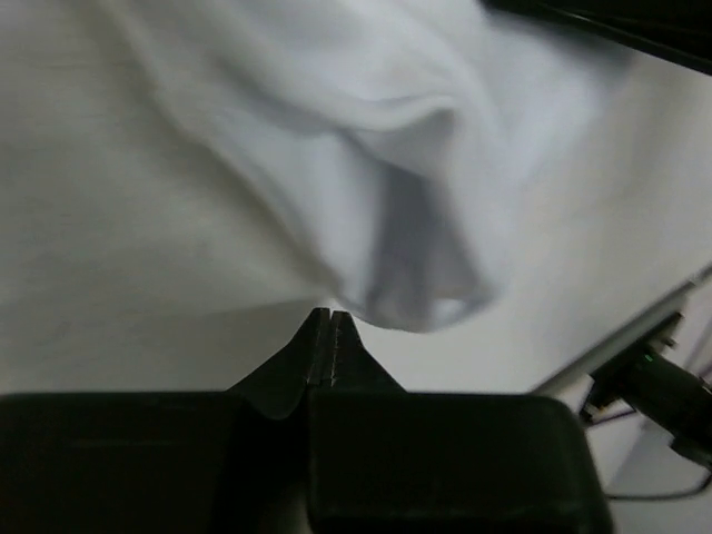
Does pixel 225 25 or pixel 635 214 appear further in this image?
pixel 635 214

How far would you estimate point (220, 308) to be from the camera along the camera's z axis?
13.4 cm

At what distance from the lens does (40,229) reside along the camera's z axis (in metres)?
0.095

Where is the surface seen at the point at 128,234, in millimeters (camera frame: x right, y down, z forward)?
(-54, -9, 106)

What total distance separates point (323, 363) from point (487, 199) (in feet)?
0.391

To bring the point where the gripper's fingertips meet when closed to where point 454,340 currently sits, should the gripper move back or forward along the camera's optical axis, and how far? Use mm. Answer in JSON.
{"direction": "forward", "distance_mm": 78}

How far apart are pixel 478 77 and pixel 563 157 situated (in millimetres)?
79

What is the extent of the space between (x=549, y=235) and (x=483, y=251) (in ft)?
0.193

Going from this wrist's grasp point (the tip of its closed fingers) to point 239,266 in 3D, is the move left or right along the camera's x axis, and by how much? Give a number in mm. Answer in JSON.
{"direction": "left", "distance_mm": 27}

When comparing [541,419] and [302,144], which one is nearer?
[541,419]

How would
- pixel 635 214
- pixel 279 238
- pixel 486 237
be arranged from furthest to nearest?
pixel 635 214 → pixel 486 237 → pixel 279 238

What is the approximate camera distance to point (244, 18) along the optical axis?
0.320 feet

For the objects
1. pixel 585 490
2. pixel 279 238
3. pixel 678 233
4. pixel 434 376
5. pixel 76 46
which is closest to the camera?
pixel 585 490

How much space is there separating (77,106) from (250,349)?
8.8 cm

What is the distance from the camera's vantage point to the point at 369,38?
0.119 meters

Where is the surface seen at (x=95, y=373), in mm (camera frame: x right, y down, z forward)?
(-69, 28, 118)

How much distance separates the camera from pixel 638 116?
22.6 cm

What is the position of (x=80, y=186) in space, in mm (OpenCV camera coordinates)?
(-59, -19, 96)

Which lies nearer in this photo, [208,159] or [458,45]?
[208,159]

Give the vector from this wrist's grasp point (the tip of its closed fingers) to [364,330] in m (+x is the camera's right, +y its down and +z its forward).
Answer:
(0.012, 0.008, 0.033)

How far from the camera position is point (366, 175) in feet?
0.466

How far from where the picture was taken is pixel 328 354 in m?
0.101

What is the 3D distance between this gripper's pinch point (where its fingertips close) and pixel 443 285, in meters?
0.064

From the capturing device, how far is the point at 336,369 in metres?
0.092

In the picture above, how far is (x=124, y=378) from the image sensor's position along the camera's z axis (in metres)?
0.124

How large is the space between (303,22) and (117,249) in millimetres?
72

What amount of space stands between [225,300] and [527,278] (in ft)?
0.579
